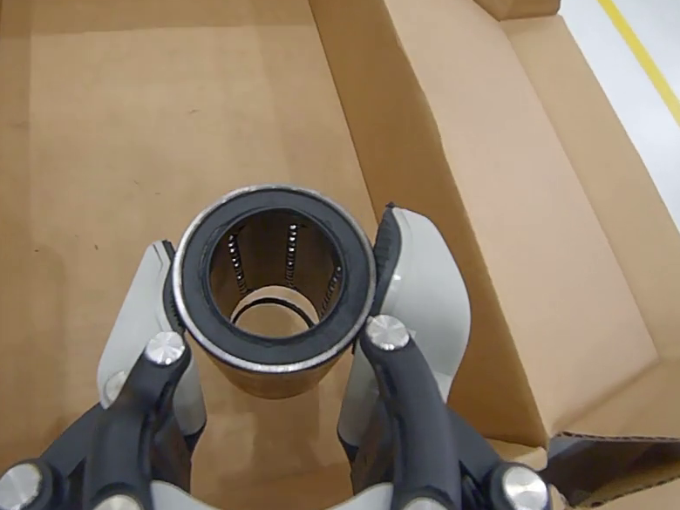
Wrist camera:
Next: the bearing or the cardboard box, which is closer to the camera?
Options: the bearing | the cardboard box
the bearing

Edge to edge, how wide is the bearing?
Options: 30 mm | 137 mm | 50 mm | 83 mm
50 mm

